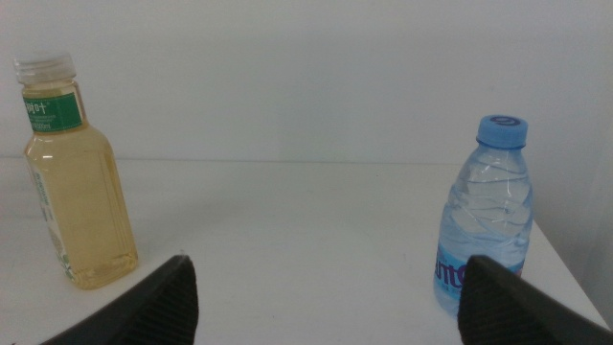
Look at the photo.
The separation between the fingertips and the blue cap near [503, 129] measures 218 mm.
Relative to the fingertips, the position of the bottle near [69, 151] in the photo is higher.
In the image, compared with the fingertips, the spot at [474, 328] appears lower.
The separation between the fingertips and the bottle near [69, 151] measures 297 mm.
